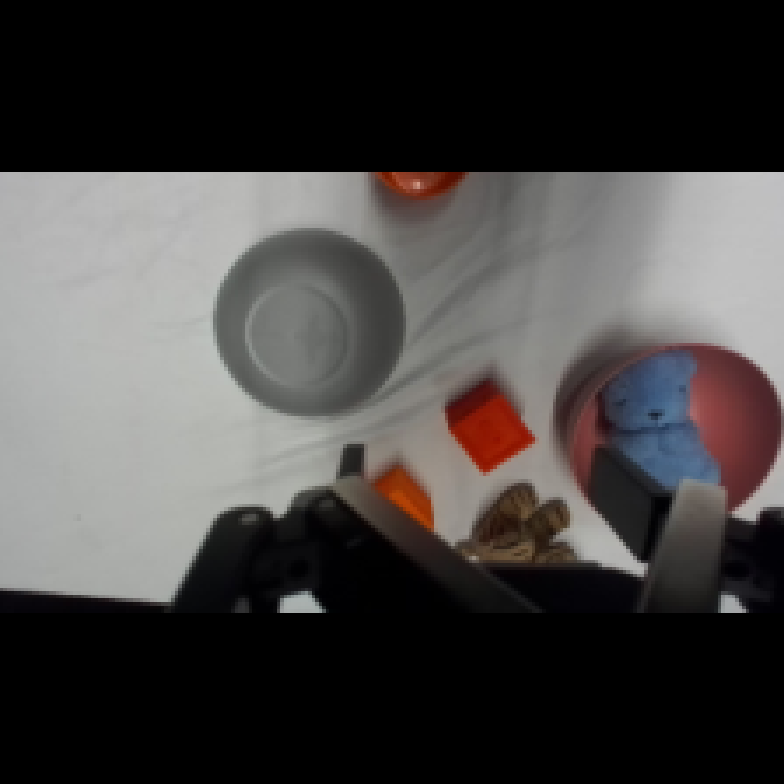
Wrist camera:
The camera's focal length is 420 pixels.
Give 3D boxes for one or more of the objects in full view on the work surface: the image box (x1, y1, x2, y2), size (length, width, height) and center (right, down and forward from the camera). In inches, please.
- gray bowl: [214, 228, 406, 416]; [6.1, 6.1, 2.6]; [-2.7, -2.3, 14.7] in
- orange block: [448, 382, 536, 472]; [2.6, 2.2, 2.0]; [3.5, 1.2, 15.9] in

